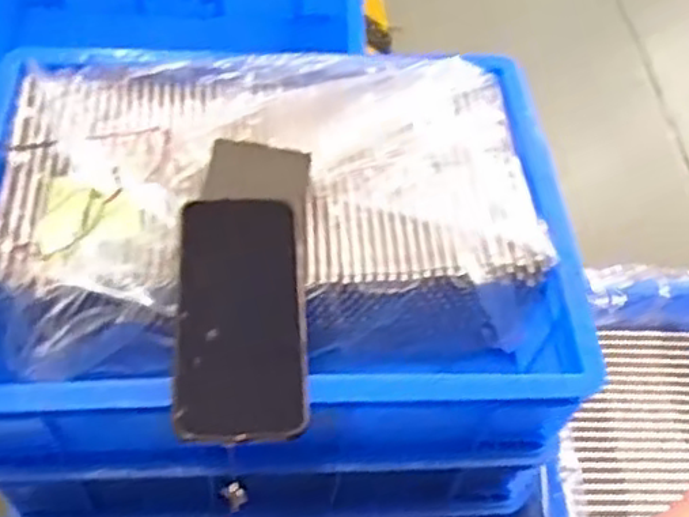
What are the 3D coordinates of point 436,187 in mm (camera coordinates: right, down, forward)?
(67, -52, 602)

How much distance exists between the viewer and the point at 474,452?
579 mm

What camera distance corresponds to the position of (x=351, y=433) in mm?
568

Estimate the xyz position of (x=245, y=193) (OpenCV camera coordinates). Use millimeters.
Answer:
(-69, -45, 572)

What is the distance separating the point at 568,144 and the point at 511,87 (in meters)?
0.76

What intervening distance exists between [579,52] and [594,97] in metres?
0.10

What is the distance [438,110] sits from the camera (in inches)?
25.11

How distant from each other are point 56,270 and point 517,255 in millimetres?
305

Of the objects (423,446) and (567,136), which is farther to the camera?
(567,136)

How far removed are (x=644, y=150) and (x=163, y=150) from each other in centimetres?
88.4

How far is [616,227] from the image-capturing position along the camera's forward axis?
4.154 ft

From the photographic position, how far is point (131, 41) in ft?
3.20

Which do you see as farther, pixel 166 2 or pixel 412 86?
pixel 166 2

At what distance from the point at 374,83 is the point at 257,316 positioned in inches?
8.73

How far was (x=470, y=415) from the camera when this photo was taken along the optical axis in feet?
1.89

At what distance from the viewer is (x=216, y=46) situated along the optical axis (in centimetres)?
96.6

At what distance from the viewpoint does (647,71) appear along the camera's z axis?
4.152 feet

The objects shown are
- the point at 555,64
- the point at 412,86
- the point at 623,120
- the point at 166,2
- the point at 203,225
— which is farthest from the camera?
the point at 555,64

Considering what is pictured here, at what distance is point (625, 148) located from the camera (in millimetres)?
1285

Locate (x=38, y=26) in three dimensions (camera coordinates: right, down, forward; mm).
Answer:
(-352, -267, 949)

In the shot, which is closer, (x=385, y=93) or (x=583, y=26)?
(x=385, y=93)

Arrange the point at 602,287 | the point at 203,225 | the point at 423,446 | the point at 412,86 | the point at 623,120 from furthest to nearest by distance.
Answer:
the point at 623,120
the point at 602,287
the point at 412,86
the point at 423,446
the point at 203,225

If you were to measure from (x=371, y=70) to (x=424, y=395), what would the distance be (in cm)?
25.4
